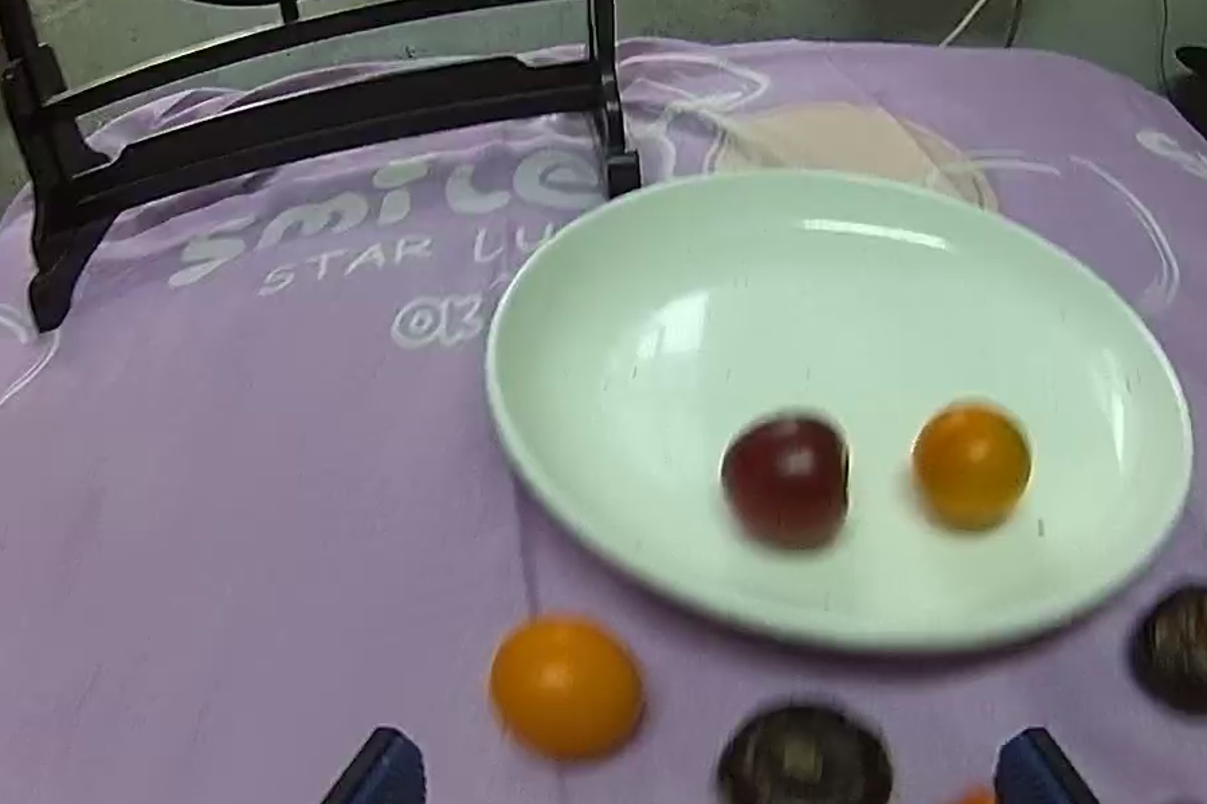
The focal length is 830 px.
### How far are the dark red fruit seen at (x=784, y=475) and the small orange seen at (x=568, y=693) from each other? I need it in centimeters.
8.5cm

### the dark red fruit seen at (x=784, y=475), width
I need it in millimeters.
36mm

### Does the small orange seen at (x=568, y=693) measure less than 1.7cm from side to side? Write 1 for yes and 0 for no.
0

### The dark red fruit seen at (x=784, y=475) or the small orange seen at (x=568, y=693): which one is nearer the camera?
the small orange

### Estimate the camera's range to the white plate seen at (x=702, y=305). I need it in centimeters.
33.3cm

